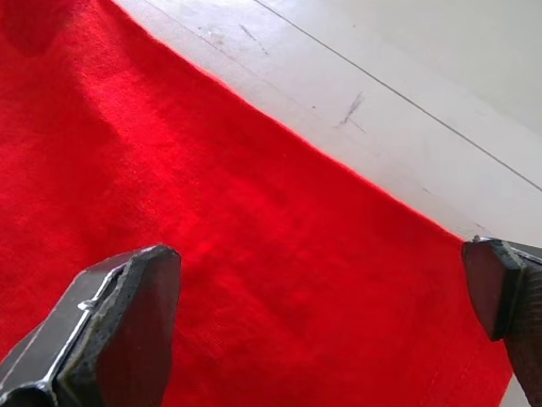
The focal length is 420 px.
Input: What's the extra depth of the spot at <378, 278> beyond the spot at <481, 320>?
Output: approx. 3.2 centimetres
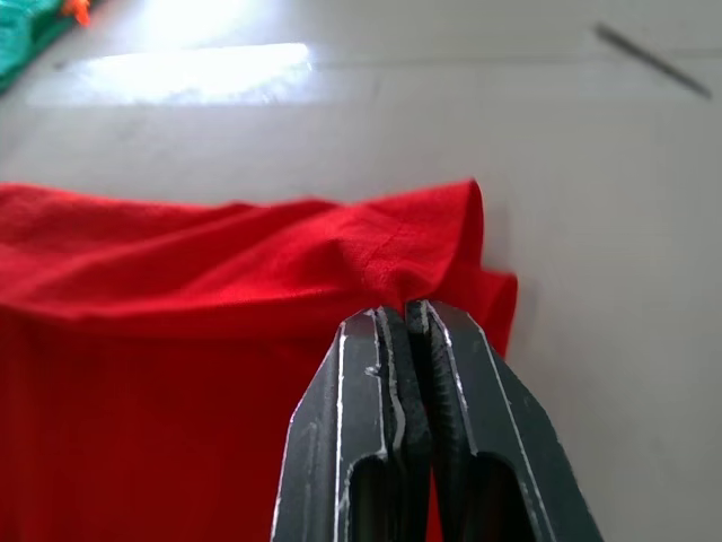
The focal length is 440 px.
Input: What's the extra depth of the spot at <217, 163> beyond the spot at <431, 322>?
Output: approx. 14.6 centimetres
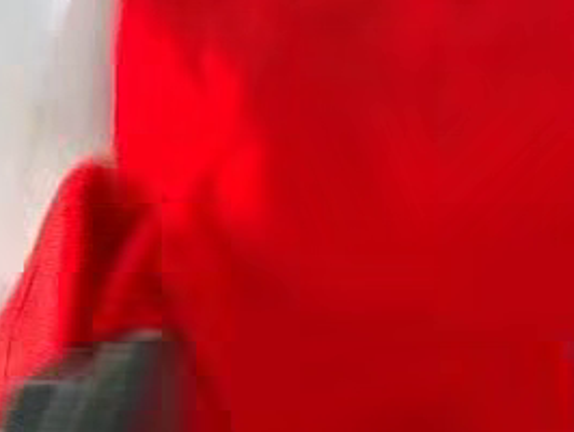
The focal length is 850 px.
Input: What's the extra depth of the spot at <486, 74> beyond the spot at <272, 182>?
Output: approx. 2.6 centimetres
